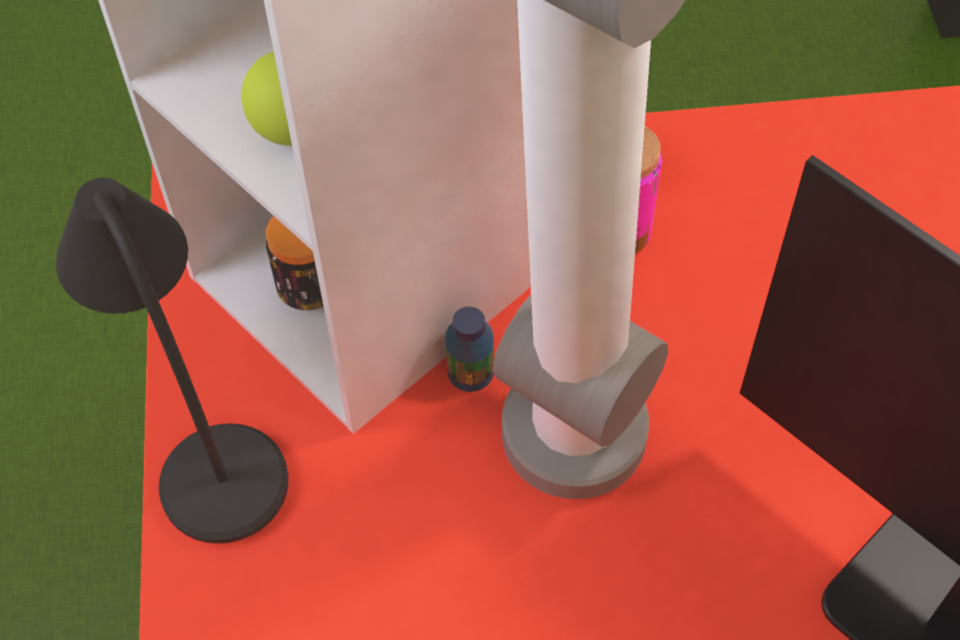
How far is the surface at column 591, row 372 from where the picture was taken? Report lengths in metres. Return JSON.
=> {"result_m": 1.17}
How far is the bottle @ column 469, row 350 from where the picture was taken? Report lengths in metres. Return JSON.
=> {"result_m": 1.32}
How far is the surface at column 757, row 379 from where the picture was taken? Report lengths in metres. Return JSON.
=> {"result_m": 1.24}
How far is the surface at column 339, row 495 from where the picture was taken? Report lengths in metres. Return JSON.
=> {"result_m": 1.32}
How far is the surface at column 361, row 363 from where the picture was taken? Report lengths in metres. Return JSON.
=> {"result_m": 1.27}
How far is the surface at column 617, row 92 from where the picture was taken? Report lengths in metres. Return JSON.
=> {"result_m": 0.85}
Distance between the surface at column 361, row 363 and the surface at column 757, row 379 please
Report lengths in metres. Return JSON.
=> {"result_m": 0.35}
